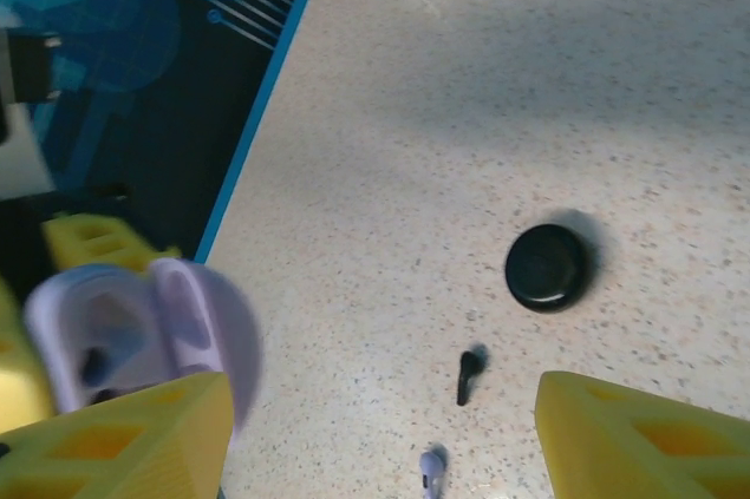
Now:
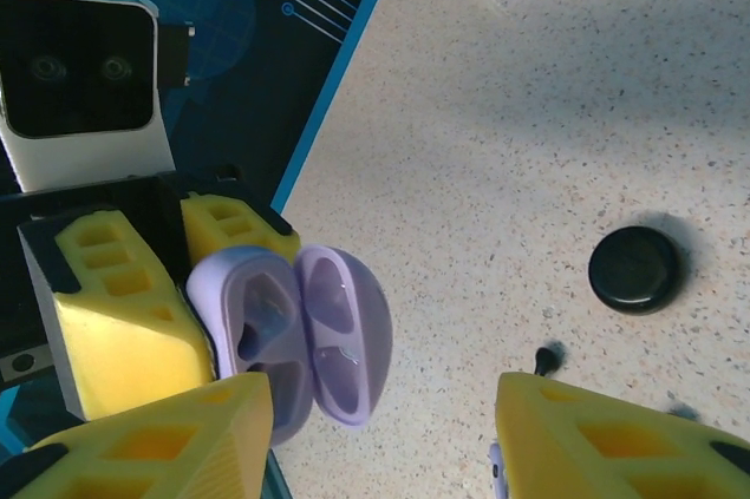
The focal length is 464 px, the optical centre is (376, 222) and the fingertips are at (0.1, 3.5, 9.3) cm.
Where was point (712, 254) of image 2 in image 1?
[616, 248]
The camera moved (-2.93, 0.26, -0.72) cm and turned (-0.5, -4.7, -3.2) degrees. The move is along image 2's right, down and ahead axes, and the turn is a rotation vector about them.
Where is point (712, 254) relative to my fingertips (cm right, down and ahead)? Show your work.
Same point in image 1: (616, 248)
Lens distortion: small
With the camera's turn undone = (616, 248) rotated by (0.5, 4.7, 3.2) degrees = (664, 260)
Disparity in x = 664 − 712 = -48 px
Pixels from centre = 664 − 376 = 288 px
Depth = (focal length × move right − pixels from centre × move ahead) / disparity = (464 × (-2.93) − 288 × (-0.72)) / (-48) = (-1359.52 − (-207.36)) / (-48) = -1152.16 / (-48) = 24.0 cm
Right of the camera ≈ 17.7 cm
Down from the camera ≈ 1.6 cm
Offset = (right, down, depth) − fingertips = (17.7, 1.6, 24.0) − (0.1, 3.5, 9.3) = (17.6, -1.9, 14.7) cm
Between the fingers? no
